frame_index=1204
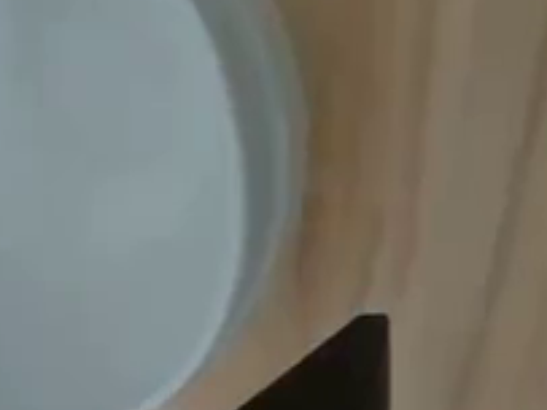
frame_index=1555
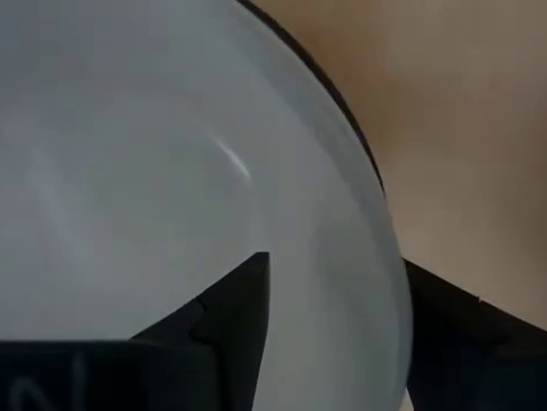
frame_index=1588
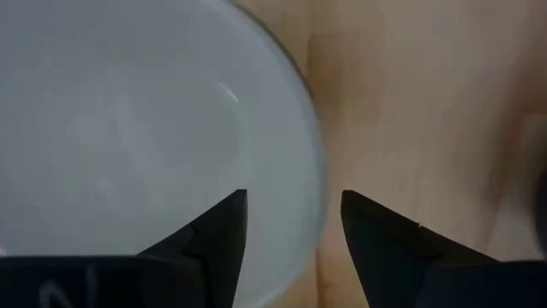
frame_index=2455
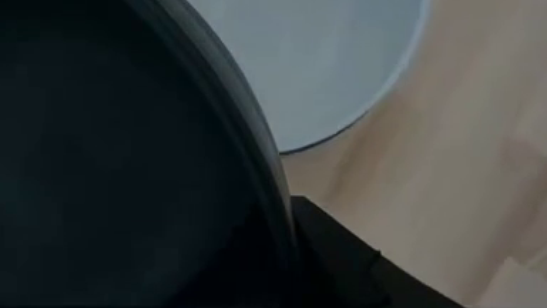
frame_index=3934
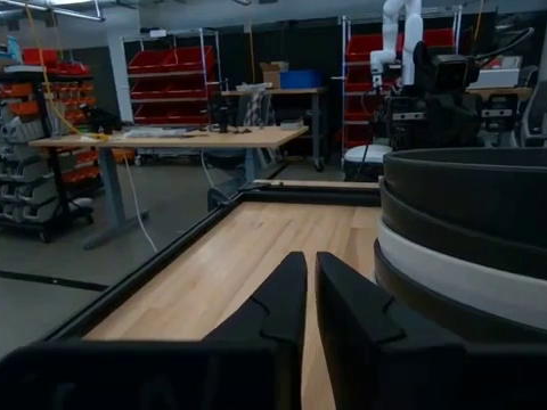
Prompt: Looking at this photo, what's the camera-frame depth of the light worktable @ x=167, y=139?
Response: 100.9 in

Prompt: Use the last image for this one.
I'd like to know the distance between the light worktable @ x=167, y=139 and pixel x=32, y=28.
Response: 164.6 in

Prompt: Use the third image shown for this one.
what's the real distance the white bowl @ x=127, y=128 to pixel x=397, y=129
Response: 7.5 in

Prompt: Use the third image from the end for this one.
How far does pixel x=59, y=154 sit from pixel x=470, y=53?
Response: 11.7 in

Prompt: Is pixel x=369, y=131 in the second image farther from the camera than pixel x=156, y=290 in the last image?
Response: no

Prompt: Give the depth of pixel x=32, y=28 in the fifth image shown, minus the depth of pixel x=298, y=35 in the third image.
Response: 196.3 in

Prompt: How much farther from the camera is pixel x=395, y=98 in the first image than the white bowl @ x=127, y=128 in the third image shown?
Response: 2.1 in

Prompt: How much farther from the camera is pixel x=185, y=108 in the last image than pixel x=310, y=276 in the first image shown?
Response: 202.4 in

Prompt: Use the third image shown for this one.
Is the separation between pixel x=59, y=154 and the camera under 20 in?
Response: yes

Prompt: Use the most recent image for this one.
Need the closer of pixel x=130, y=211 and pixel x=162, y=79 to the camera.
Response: pixel x=130, y=211

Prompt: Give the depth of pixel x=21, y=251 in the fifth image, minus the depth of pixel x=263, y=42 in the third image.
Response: 110.5 in

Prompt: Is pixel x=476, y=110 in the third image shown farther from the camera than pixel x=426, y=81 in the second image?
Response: yes

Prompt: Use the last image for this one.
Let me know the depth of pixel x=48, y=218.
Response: 127.2 in

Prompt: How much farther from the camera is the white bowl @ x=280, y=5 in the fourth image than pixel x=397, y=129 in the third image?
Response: 6.1 in

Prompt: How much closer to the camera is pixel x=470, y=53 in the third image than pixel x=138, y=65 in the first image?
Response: 4.3 in

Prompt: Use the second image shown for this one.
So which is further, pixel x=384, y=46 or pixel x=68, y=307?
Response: pixel x=68, y=307

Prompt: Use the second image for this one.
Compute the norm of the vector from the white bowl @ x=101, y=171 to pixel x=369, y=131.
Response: 4.7 in

